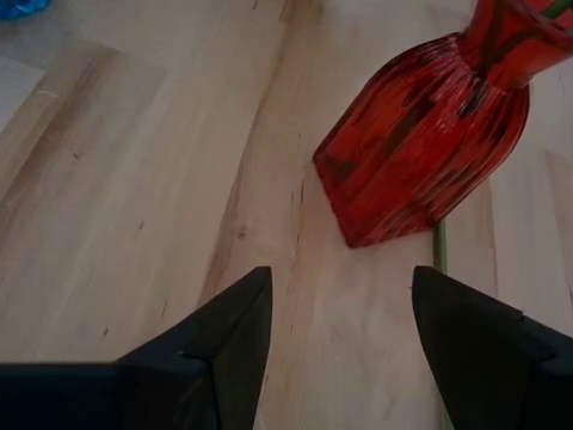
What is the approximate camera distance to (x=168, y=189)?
165mm

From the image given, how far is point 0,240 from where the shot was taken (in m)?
0.14

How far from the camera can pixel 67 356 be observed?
0.13m

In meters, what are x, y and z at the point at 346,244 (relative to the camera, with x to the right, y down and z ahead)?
(0.027, 0.013, 0.174)

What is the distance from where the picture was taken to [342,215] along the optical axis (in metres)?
0.17

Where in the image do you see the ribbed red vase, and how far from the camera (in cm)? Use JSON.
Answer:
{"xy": [432, 131], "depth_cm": 12.3}

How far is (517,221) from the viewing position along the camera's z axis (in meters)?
0.21

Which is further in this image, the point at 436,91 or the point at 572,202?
the point at 572,202

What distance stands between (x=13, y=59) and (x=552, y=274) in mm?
279

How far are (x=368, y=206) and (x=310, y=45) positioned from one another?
0.12m

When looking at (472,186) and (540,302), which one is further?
(540,302)

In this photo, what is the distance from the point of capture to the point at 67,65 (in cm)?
18.0

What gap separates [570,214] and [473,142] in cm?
14.8

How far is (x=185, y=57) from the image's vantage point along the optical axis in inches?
7.83

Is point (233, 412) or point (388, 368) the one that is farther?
point (388, 368)

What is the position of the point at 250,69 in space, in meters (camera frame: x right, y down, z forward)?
(-0.019, -0.077, 0.206)

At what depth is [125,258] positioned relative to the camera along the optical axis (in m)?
0.15

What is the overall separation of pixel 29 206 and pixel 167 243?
5.2 cm
